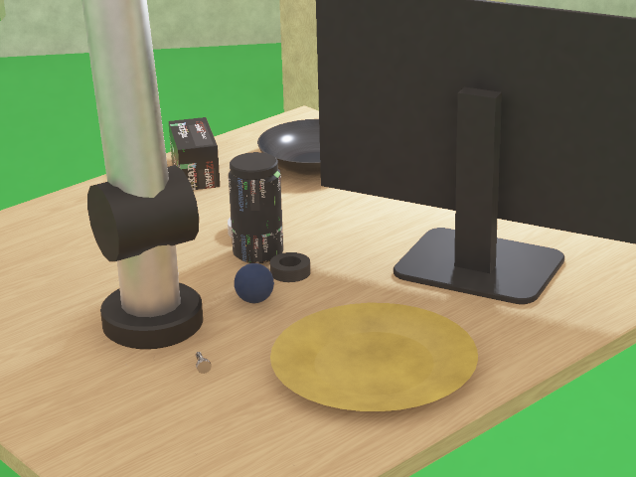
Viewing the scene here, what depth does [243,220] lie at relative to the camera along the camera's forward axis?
203.6 centimetres

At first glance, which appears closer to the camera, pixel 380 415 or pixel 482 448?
pixel 380 415

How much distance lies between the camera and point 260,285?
6.333 feet

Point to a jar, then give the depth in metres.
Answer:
(255, 207), 2.023 metres

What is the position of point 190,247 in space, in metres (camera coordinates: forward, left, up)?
(2.124, 0.196, -0.014)

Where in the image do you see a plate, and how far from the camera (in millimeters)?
(374, 357), 1817 millimeters

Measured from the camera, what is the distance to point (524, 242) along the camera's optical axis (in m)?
2.09

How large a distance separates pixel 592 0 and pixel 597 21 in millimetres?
3628

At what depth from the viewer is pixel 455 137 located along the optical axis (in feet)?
6.45

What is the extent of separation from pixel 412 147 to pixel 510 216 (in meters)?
0.17

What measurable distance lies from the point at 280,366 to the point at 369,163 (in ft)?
1.33

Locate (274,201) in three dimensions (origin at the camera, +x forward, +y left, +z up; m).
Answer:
(2.034, 0.064, 0.055)

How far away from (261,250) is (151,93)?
1.254 feet

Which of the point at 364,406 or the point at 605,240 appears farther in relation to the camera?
the point at 605,240

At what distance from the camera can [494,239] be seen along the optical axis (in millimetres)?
1993

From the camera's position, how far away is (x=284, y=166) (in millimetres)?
2316

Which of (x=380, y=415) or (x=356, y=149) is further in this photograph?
(x=356, y=149)

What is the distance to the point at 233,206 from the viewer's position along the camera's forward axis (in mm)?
2041

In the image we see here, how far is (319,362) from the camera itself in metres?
1.81
